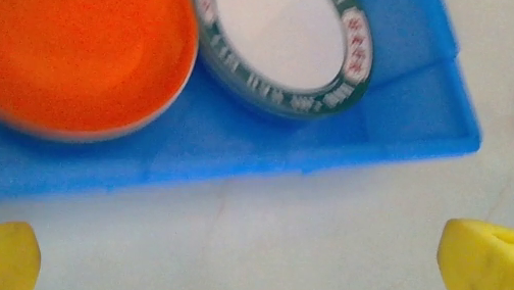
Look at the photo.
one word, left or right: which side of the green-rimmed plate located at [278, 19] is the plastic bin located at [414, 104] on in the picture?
right
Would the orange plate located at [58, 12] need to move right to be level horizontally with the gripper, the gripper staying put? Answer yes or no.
yes
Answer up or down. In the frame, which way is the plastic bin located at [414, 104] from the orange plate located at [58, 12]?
down
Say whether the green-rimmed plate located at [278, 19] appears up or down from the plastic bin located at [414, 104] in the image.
up
